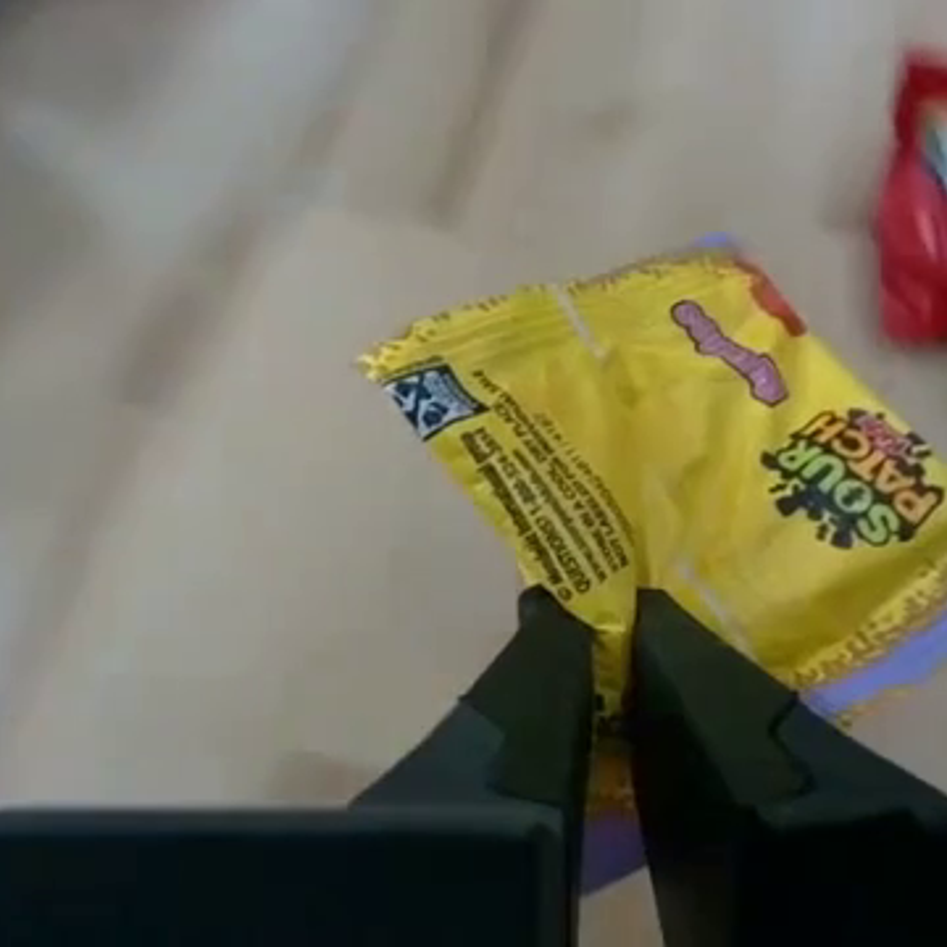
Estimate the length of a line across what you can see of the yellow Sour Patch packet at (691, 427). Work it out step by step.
Actual size ≈ 7.1 cm
Endpoints: (597, 280), (867, 701)
Apparent size = sqrt((867 - 597)^2 + (701 - 280)^2) = 500 px
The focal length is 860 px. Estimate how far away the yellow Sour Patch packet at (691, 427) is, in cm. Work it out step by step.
Depth = focal length * actual size / apparent size = 860 * 7.1 / 500 = 12.2 cm
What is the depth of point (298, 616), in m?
0.17
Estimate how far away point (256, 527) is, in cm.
17.6
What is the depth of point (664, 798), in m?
0.08
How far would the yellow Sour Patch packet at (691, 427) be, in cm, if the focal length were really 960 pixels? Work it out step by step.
Depth = focal length * actual size / apparent size = 960 * 7.1 / 500 = 13.6 cm
